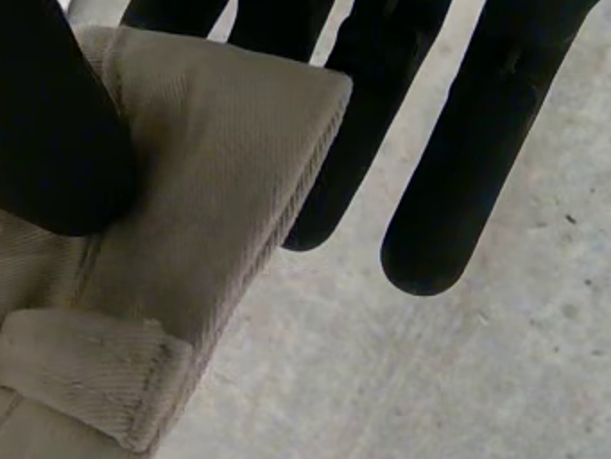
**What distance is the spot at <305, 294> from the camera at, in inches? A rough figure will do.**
28 inches

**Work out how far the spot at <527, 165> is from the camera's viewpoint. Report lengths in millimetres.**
666 millimetres

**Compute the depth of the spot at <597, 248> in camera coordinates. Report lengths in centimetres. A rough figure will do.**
64 centimetres

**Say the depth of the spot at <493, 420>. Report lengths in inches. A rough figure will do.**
25 inches

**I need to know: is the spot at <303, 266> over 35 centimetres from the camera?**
yes

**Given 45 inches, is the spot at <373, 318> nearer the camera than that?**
yes

